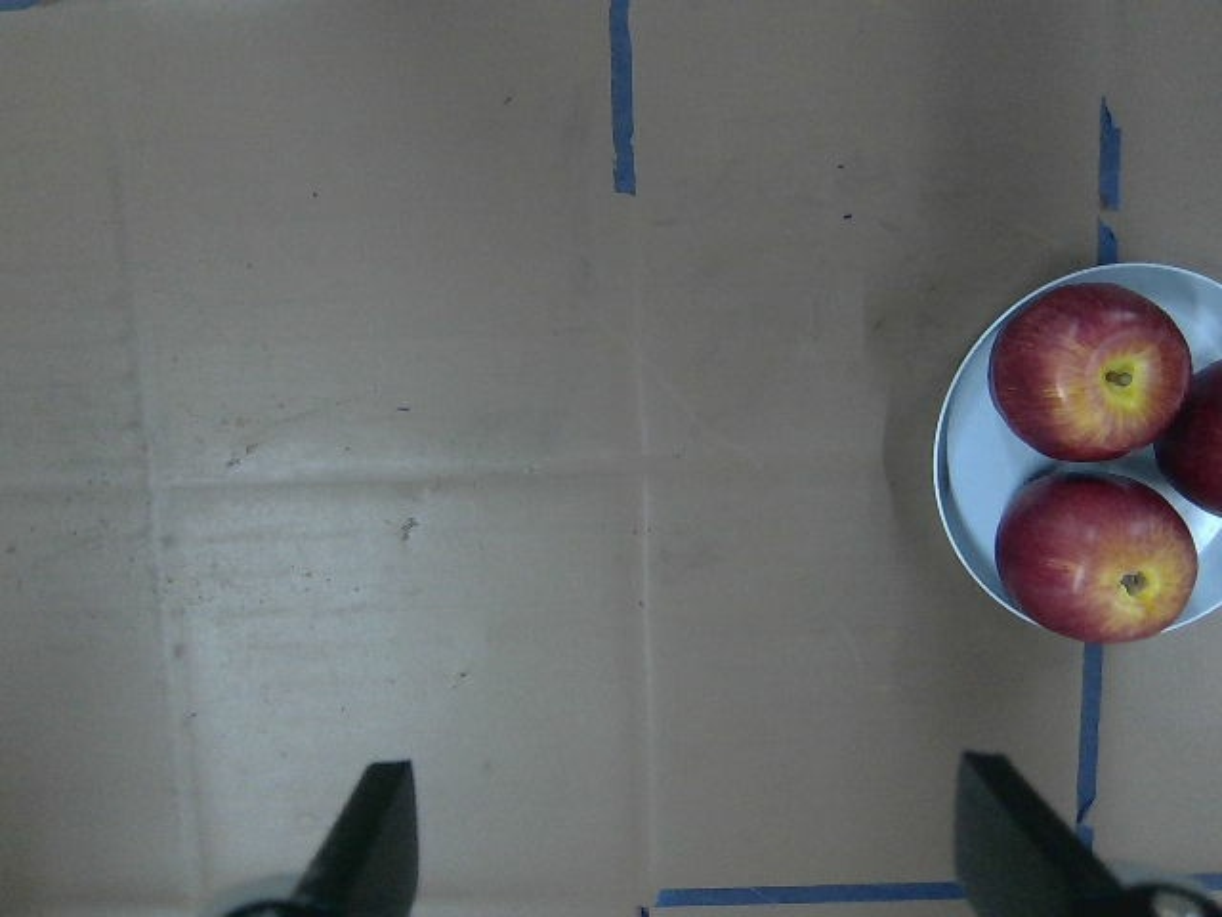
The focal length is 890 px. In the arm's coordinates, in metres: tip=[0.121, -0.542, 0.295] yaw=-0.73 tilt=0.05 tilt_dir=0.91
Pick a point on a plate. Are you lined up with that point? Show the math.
Plate: pixel (982, 463)
Spot straight below the gripper: (646, 540)
Offset right in the image ≈ 0.167 m
Offset up in the image ≈ 0.035 m
Image right, in the arm's axes = (cos(yaw), sin(yaw)) = (cos(-0.73), sin(-0.73)) = (0.745, -0.667)
Image up, in the arm's axes = (-sin(yaw), cos(yaw)) = (0.667, 0.745)
Move = offset right · image right + offset up · image up = 0.167 · (0.745, -0.667) + 0.035 · (0.667, 0.745) = (0.148, -0.085) m
Goal = tip + move = (0.121, -0.542) + (0.148, -0.085) = (0.269, -0.627) m
Distance to move = √(0.148² + (-0.085)²) = 0.171 m
Lined up (within 0.02 m)? 0.171 ≥ 0.02, so no
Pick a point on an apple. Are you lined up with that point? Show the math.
Apple: pixel (1093, 363)
Spot straight below the gripper: (646, 540)
Offset right in the image ≈ 0.188 m
Offset up in the image ≈ 0.081 m
Image right, in the arm's axes = (cos(yaw), sin(yaw)) = (cos(-0.73), sin(-0.73)) = (0.745, -0.667)
Image up, in the arm's axes = (-sin(yaw), cos(yaw)) = (0.667, 0.745)
Move = offset right · image right + offset up · image up = 0.188 · (0.745, -0.667) + 0.081 · (0.667, 0.745) = (0.194, -0.065) m
Goal = tip + move = (0.121, -0.542) + (0.194, -0.065) = (0.315, -0.607) m
Distance to move = √(0.194² + (-0.065)²) = 0.205 m
Lined up (within 0.02 m)? 0.205 ≥ 0.02, so no
